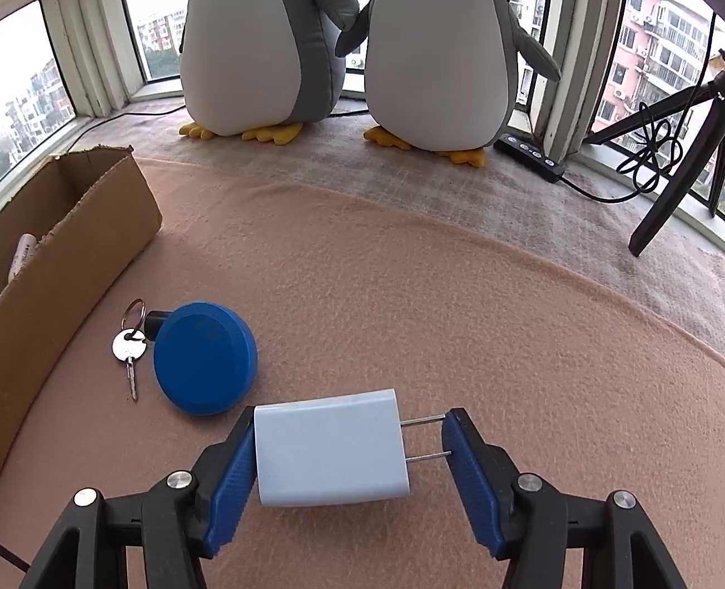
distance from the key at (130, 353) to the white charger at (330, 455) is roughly 13.2 centimeters
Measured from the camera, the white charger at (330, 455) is 9.4 centimeters away.
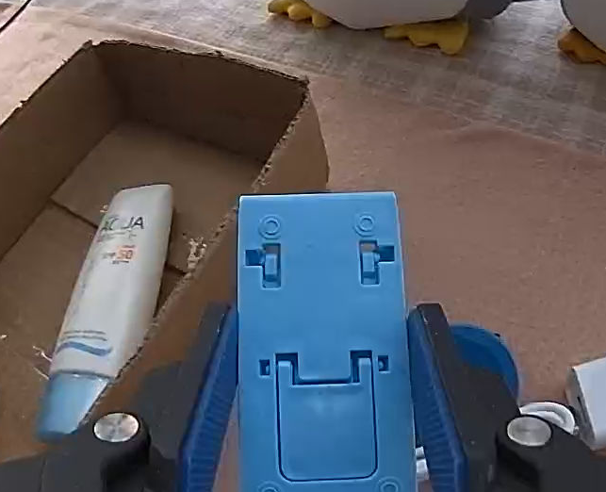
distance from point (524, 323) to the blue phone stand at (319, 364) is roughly 16.0 centimeters
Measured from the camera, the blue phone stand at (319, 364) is 11.9 centimeters away.
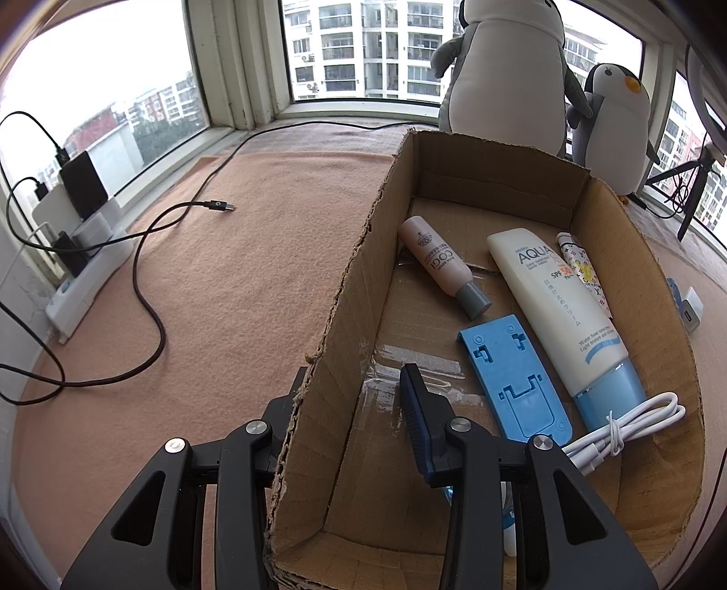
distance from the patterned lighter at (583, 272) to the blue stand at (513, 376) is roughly 10.5 centimeters
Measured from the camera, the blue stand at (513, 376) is 11.7 centimeters away.
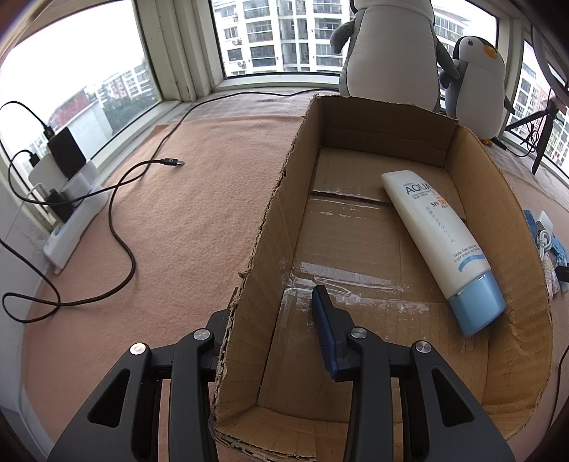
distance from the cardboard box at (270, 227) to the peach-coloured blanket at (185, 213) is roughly 12.5 centimeters
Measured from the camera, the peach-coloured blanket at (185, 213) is 19.0 centimeters away.
